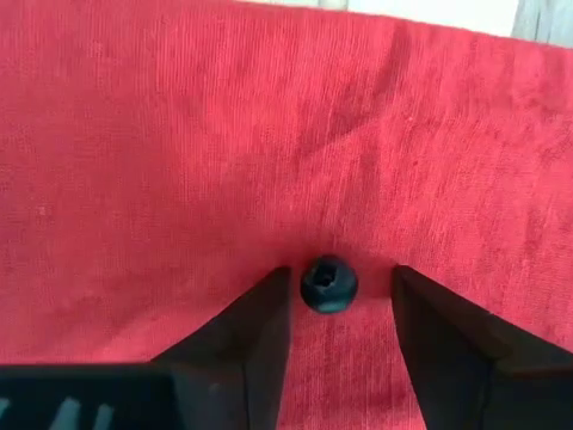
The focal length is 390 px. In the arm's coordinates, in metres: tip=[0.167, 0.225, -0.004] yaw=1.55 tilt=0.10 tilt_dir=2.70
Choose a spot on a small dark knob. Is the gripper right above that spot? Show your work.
Small dark knob: at (328, 281)
Going straight down, the gripper lands at: (348, 281)
Gap right in the image: about -0.007 m
Gap up in the image: about 0.005 m
Image right, in the arm's axes = (cos(yaw), sin(yaw)) = (cos(1.55), sin(1.55)) = (0.021, 1.000)
Image up, in the arm's axes = (-sin(yaw), cos(yaw)) = (-1.000, 0.021)
Move = gap right * image right + gap up * image up = -0.007 * (0.021, 1.000) + 0.005 * (-1.000, 0.021) = (-0.005, -0.007) m
Goal = tip + move = (0.167, 0.225) + (-0.005, -0.007) = (0.162, 0.218) m
Distance to move = sqrt((-0.005)^2 + (-0.007)^2) = 0.009 m
Lined up (within 0.02 m)? 0.009 < 0.02, so yes
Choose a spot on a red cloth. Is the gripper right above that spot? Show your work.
Red cloth: at (177, 145)
Going straight down, the gripper lands at: (348, 281)
Gap right in the image: about -0.042 m
Gap up in the image: about 0.038 m
Image right, in the arm's axes = (cos(yaw), sin(yaw)) = (cos(1.55), sin(1.55)) = (0.021, 1.000)
Image up, in the arm's axes = (-sin(yaw), cos(yaw)) = (-1.000, 0.021)
Move = gap right * image right + gap up * image up = -0.042 * (0.021, 1.000) + 0.038 * (-1.000, 0.021) = (-0.039, -0.041) m
Goal = tip + move = (0.167, 0.225) + (-0.039, -0.041) = (0.128, 0.184) m
Distance to move = sqrt((-0.039)^2 + (-0.041)^2) = 0.057 m
Lined up (within 0.02 m)? 0.057 >= 0.02, so no
